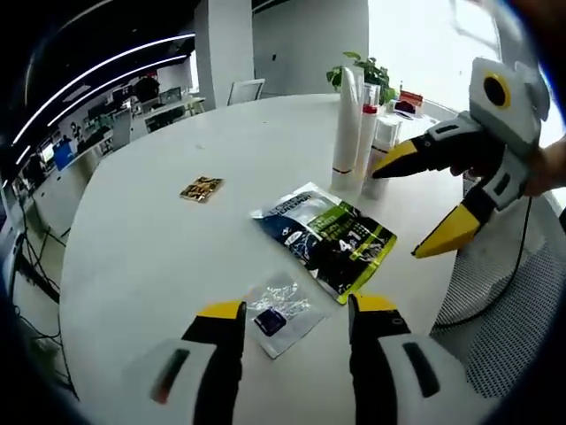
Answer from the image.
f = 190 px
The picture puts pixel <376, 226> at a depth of 0.22 m.
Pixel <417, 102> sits 1.07 m from the camera.
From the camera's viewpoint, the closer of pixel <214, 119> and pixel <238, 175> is pixel <238, 175>.
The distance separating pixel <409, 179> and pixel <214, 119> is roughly 0.77 m.
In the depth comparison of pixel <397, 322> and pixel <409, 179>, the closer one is pixel <397, 322>.
